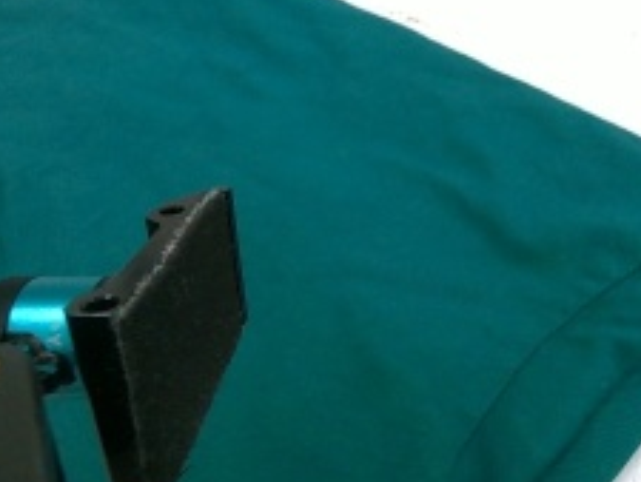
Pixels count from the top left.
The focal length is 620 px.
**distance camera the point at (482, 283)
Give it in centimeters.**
Roughly 17.9 centimeters.

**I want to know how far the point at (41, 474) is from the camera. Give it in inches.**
2.2 inches from the camera.

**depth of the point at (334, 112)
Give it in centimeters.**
Close to 24.0 centimeters.

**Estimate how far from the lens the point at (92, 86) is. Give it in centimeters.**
Looks like 27.1 centimeters.

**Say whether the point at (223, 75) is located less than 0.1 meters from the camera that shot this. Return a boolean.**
false

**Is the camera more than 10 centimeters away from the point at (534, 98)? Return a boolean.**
true

